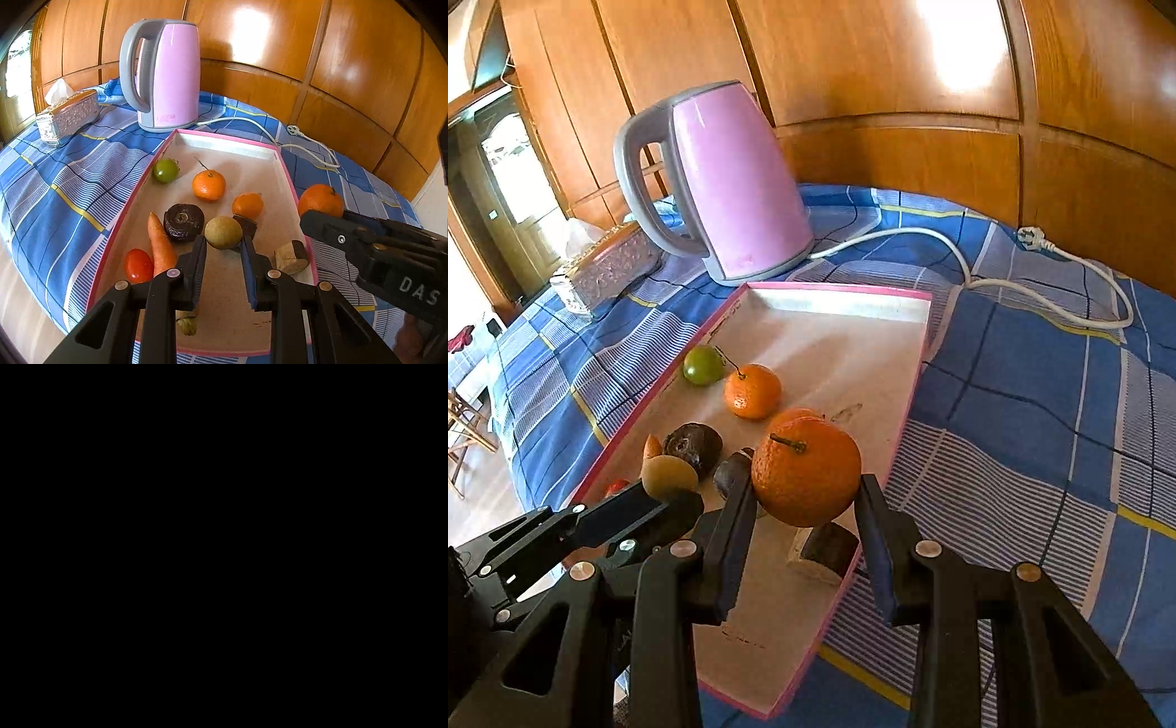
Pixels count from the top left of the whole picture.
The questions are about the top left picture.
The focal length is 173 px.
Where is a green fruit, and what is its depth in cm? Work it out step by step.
Position in the image: (165, 170)
Edge pixels: (160, 182), (170, 158)
Apparent span = √((170 − 160)² + (182 − 158)²) = 26 px
Real span ≈ 3.3 cm
Depth = focal length × real span ÷ apparent span = 173 × 3.3 ÷ 26 = 22.0 cm
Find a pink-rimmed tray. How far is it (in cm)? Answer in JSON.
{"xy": [285, 170], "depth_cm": 24.5}
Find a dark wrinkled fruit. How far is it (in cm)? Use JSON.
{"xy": [183, 222], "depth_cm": 15.7}
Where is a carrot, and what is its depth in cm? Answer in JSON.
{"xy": [159, 246], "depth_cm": 13.5}
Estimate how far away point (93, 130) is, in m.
0.314
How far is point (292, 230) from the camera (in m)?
0.192
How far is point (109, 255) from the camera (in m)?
0.116
